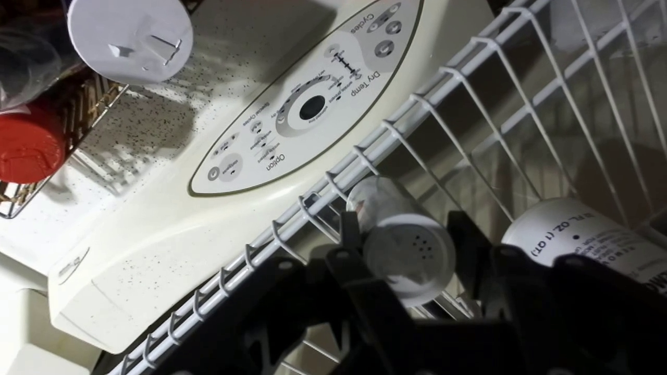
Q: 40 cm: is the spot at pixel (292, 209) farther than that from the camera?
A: Nope
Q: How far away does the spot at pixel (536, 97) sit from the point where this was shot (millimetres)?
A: Measured from the camera, the spot at pixel (536, 97) is 244 mm away.
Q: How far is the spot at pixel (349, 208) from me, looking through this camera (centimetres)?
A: Seen from the camera, the spot at pixel (349, 208) lies at a depth of 21.7 cm.
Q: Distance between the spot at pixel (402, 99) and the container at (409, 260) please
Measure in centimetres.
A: The estimated distance from the container at (409, 260) to the spot at pixel (402, 99) is 26.7 cm.
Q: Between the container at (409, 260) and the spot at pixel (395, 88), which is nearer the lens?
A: Of the spot at pixel (395, 88) and the container at (409, 260), the lower depth value goes to the container at (409, 260).
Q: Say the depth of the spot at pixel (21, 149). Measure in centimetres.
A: From the viewpoint of this photo, the spot at pixel (21, 149) is 33.8 cm away.
